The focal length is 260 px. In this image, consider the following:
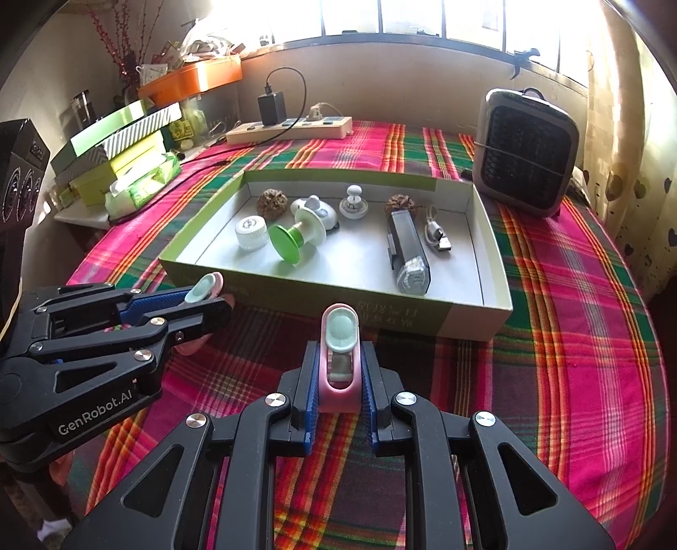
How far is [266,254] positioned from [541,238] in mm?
274

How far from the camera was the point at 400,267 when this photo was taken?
165 mm

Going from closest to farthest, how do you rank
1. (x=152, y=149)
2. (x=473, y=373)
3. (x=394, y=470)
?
1. (x=394, y=470)
2. (x=473, y=373)
3. (x=152, y=149)

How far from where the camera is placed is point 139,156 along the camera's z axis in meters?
0.364

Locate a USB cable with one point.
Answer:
(438,236)

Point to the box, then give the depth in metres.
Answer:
(493, 270), 0.152 metres

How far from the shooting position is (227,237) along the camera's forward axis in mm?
229

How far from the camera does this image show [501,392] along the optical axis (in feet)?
0.402

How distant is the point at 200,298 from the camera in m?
0.129

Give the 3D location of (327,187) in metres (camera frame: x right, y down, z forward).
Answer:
(-0.009, -0.097, 0.249)

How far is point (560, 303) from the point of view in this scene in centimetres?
15.5

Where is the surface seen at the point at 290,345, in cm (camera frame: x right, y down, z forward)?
(-2.8, 3.8, 15.6)

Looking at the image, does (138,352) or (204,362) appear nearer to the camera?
(138,352)

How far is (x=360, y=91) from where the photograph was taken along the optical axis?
481 mm

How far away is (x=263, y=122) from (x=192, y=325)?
0.473 meters

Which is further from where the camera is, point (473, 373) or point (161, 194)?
point (161, 194)

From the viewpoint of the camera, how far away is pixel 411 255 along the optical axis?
16.0cm

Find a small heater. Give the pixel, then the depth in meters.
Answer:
[525, 152], 0.188 meters

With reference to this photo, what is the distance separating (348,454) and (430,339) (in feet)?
0.275

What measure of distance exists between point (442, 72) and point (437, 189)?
423 millimetres

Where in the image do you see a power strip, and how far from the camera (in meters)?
(317, 131), 0.400 meters

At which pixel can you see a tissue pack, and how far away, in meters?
[139,186], 0.297 meters
